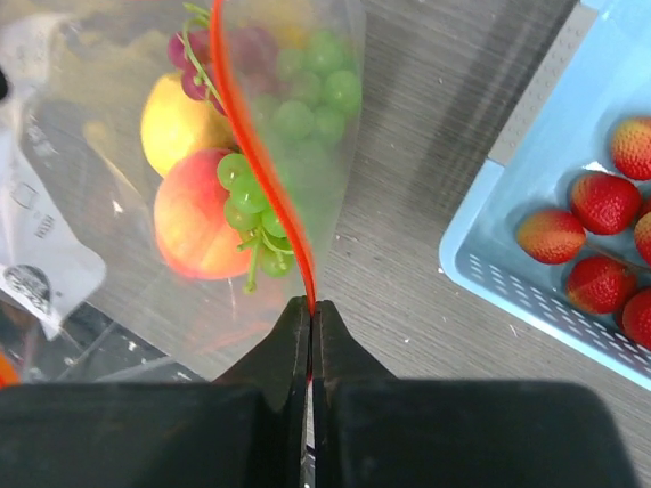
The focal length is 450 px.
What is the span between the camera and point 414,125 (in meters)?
0.32

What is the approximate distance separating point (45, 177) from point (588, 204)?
428 mm

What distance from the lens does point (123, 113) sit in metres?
0.37

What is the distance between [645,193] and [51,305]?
18.89 inches

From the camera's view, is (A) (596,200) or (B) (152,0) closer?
(A) (596,200)

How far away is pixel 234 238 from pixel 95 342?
0.26 meters

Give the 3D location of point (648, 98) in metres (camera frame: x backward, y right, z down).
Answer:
(-0.278, 0.198, -0.089)

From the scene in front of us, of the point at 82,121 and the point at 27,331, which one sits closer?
the point at 82,121

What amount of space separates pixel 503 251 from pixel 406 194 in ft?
0.26

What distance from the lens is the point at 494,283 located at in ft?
0.85

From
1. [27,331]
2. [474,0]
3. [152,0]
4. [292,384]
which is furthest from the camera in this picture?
[27,331]

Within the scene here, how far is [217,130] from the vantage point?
255 mm

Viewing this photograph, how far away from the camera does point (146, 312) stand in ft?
1.30

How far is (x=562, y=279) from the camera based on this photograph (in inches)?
11.98

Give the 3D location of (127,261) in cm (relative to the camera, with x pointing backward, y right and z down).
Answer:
(-39.2, -17.6, 1.6)

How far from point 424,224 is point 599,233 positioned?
10.9cm

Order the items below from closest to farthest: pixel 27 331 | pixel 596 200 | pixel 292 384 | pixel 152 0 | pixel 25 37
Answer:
pixel 292 384 → pixel 596 200 → pixel 152 0 → pixel 25 37 → pixel 27 331

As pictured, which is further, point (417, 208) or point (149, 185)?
point (149, 185)

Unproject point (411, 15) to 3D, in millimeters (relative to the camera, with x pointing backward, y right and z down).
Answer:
(-305, 58, -154)

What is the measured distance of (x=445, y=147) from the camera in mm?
314

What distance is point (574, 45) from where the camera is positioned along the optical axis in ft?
0.70

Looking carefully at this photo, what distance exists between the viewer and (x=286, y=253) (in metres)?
0.23

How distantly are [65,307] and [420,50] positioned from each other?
1.234 ft
